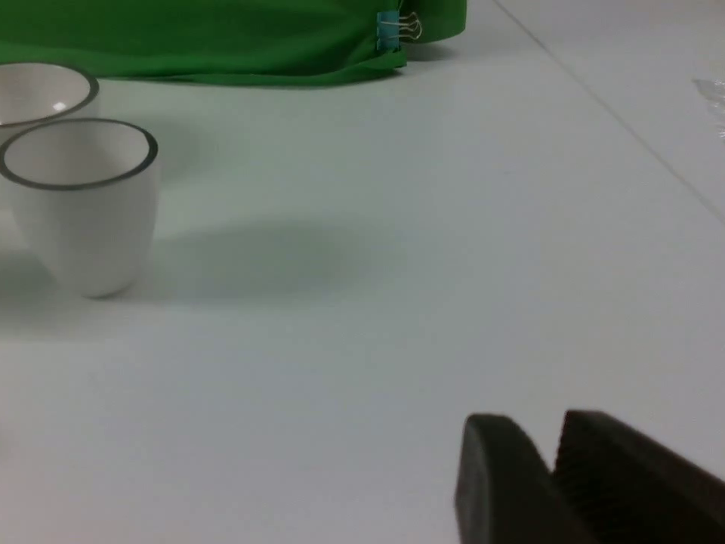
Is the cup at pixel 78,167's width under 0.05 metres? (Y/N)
N
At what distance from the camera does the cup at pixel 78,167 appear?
about 0.377 metres
